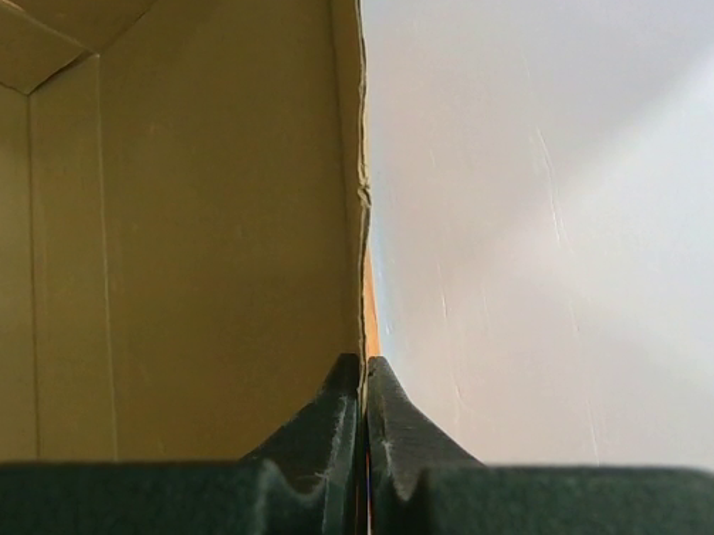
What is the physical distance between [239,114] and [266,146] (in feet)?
0.073

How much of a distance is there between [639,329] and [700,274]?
82 millimetres

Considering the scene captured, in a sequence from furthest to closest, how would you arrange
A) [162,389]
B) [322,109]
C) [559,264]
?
[559,264] > [162,389] > [322,109]

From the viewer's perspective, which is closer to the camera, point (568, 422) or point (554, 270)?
point (568, 422)

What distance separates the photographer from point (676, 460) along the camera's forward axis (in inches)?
21.14

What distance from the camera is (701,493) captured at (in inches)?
1.26

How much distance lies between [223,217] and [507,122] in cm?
55.7

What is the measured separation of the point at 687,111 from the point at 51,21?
23.76 inches

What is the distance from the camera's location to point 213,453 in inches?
8.64

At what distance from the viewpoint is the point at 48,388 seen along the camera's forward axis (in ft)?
0.981

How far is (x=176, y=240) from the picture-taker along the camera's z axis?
24.3cm

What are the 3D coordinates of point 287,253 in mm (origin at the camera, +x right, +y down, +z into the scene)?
(-25, -5, 201)

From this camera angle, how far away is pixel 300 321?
0.193 meters

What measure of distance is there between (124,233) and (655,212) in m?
0.546

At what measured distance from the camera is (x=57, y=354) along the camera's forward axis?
0.977 feet

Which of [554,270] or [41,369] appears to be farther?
[554,270]

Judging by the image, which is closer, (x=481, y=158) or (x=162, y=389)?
(x=162, y=389)

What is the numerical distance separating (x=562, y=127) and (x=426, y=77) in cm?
20.7

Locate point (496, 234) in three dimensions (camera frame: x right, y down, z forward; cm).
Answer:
(17.1, -4.0, 67.7)

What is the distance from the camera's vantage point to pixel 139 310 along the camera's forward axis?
0.260m

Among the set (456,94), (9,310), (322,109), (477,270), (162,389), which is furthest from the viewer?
(456,94)

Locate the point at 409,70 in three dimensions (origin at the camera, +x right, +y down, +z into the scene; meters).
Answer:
(0.074, -0.276, 0.785)

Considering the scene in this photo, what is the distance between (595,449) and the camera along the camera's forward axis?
1.887 ft
